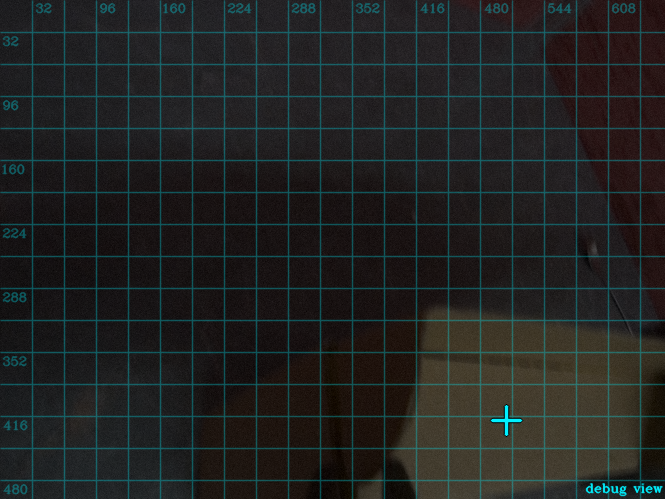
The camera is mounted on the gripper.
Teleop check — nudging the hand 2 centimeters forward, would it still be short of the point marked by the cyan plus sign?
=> Yes.
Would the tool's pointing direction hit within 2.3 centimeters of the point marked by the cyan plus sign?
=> No.
